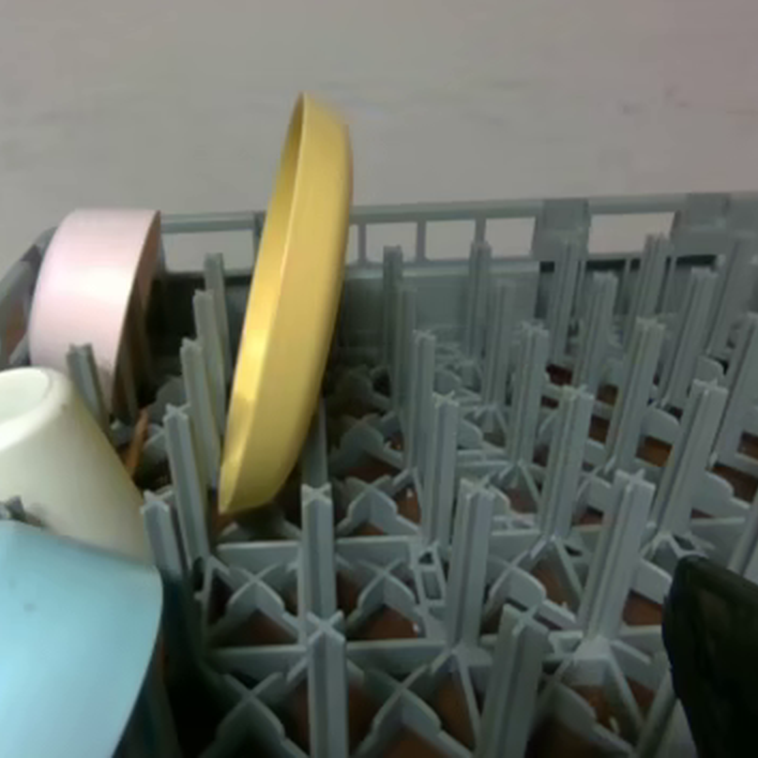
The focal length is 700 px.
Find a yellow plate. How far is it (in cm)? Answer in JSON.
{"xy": [298, 268], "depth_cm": 22.2}
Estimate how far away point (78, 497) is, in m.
0.258
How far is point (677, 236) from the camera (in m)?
0.464
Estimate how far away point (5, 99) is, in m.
0.550
